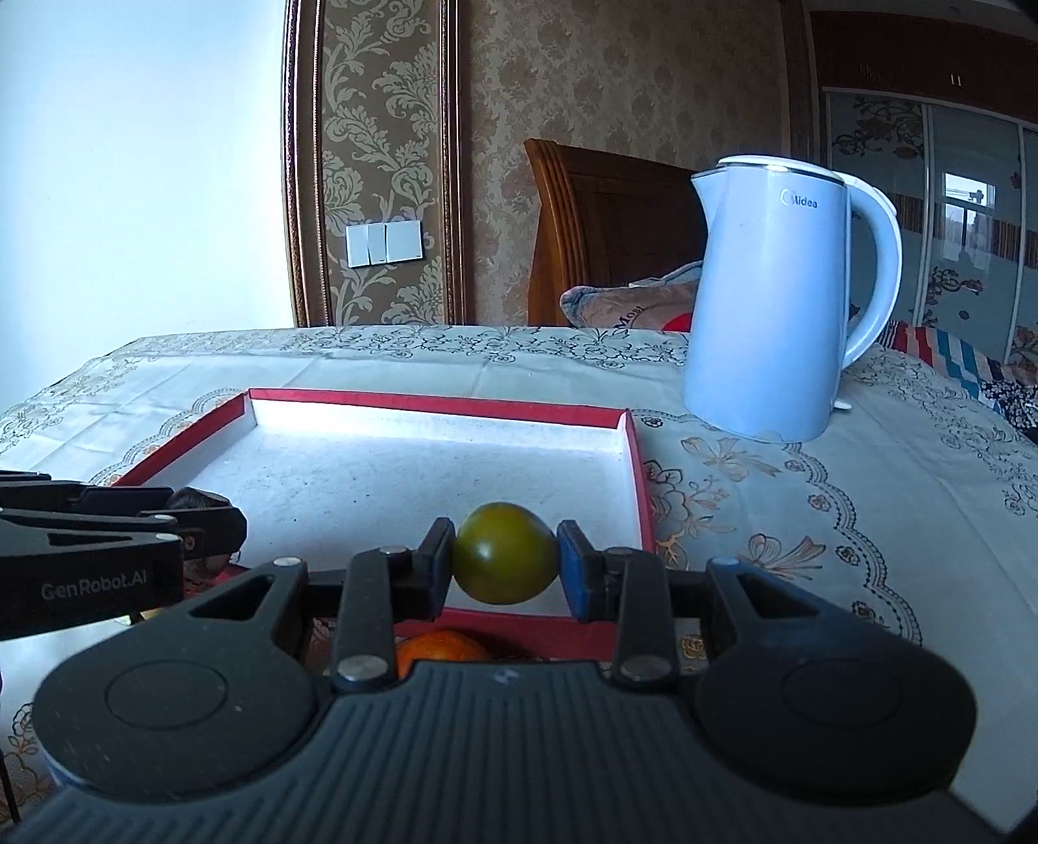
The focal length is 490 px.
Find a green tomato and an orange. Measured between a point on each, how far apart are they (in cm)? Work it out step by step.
Green tomato: at (506, 552), depth ≈ 12.3 cm
Orange: at (448, 646), depth ≈ 16.3 cm
Gap across the image ≈ 5.4 cm
Depth gap = 16.3 - 12.3 = 4.0 cm
Distance = sqrt(gap across the image^2 + depth gap^2) = sqrt(5.4^2 + 4.0^2) = 6.7 cm
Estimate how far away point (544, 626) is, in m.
0.17
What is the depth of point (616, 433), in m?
0.34
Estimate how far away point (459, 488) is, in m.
0.30
